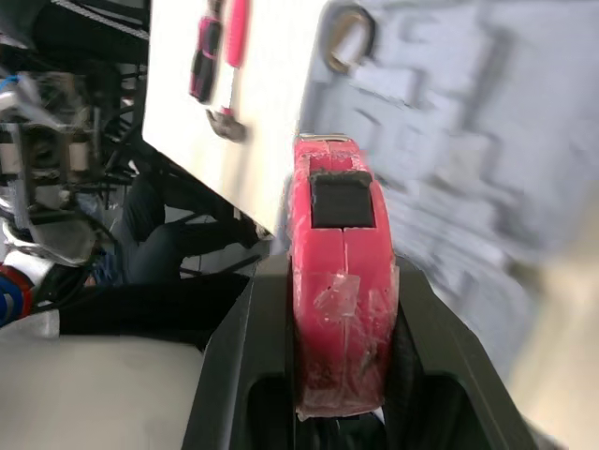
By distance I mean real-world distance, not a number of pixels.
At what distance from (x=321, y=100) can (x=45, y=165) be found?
20.9 cm

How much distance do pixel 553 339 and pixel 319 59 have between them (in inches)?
9.31

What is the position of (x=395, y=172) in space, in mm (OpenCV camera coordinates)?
(59, -33, 225)

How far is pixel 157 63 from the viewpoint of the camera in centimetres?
66.7

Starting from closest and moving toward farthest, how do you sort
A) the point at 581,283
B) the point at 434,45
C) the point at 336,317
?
the point at 336,317, the point at 581,283, the point at 434,45

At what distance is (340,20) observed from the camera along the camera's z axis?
0.259 m

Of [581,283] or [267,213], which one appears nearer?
[581,283]

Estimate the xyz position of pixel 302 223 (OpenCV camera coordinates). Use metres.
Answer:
(0.000, -0.001, 0.068)

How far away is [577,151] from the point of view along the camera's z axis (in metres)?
0.148

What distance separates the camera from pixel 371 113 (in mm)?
242

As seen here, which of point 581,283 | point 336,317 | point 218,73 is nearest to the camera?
point 336,317

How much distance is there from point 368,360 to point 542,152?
0.476ft

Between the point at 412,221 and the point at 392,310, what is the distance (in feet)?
0.511

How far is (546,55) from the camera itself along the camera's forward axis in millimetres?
157

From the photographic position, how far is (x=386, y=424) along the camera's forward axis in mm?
70

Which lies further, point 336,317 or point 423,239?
point 423,239

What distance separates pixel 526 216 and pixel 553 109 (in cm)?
4.7

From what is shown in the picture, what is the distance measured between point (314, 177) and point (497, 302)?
0.143 metres

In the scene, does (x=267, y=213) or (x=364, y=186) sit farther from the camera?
(x=267, y=213)

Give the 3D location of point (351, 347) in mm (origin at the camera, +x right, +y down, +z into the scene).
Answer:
(9, 21, 64)

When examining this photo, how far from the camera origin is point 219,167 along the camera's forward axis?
478 millimetres

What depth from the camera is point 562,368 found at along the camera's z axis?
0.161 metres

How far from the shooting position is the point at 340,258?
64 mm
